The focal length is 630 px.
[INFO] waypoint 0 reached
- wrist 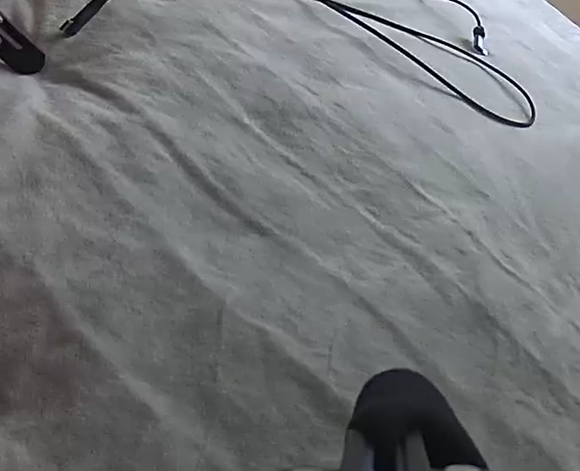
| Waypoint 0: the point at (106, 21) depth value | 36 cm |
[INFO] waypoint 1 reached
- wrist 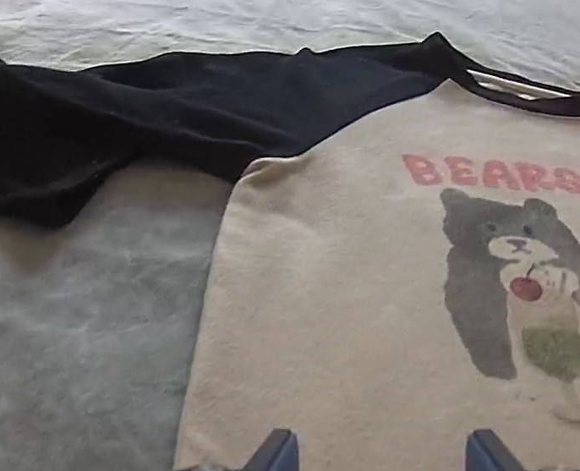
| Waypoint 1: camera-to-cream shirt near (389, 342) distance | 23 cm |
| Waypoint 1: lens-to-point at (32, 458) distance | 18 cm |
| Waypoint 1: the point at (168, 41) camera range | 43 cm |
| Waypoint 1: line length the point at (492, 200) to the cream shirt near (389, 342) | 12 cm |
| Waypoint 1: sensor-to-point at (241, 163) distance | 30 cm |
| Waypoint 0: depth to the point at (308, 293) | 27 cm |
